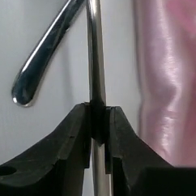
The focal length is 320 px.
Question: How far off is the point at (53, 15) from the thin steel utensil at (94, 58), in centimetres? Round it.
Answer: 9 cm

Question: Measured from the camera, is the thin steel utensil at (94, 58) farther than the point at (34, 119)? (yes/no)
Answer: no

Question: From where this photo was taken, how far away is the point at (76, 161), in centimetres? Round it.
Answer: 11 cm

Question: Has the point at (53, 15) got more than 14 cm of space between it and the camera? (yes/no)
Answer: yes

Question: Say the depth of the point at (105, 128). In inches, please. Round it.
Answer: 6 in

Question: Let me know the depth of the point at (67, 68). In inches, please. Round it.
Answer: 9 in

